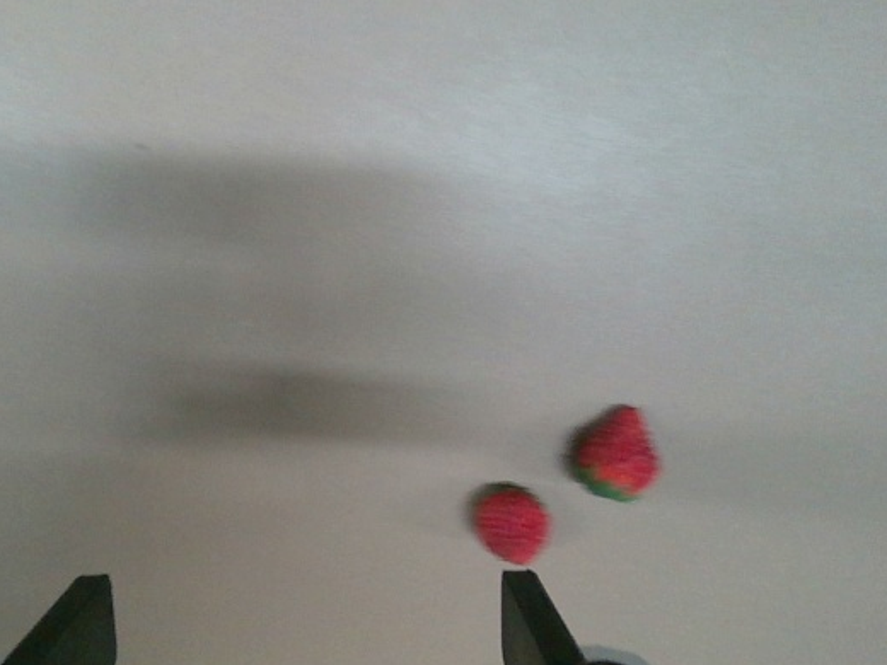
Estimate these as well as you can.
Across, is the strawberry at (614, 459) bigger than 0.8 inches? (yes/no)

yes

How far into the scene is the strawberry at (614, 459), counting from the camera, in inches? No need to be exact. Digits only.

10

